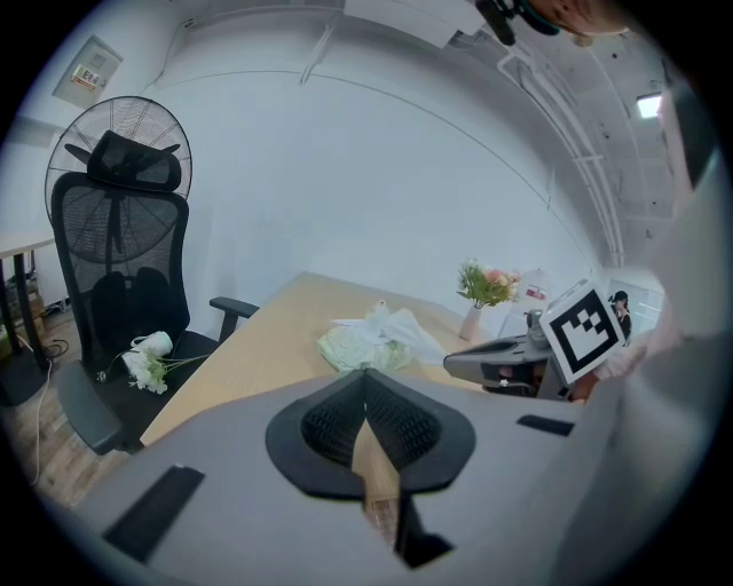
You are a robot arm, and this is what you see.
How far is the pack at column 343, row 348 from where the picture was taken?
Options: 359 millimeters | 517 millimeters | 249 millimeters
249 millimeters
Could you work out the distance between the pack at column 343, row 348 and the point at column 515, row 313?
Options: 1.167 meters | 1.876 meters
1.876 meters
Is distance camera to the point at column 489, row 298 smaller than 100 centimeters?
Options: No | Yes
Yes
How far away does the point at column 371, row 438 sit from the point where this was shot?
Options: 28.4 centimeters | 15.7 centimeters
15.7 centimeters
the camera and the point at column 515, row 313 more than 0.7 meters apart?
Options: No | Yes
Yes
